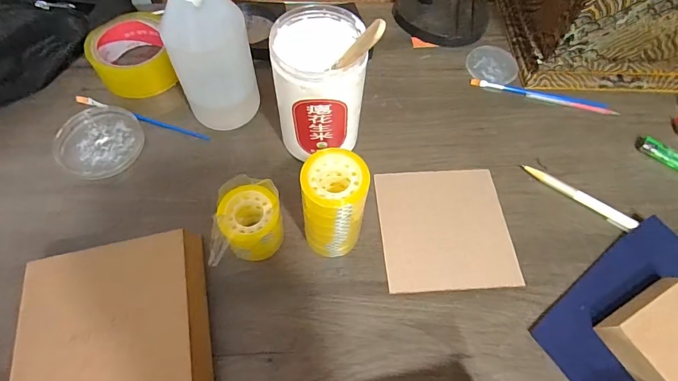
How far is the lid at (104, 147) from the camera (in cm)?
42.6
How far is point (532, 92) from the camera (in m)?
0.481
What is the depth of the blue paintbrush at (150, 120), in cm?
44.3
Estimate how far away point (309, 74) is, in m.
0.346
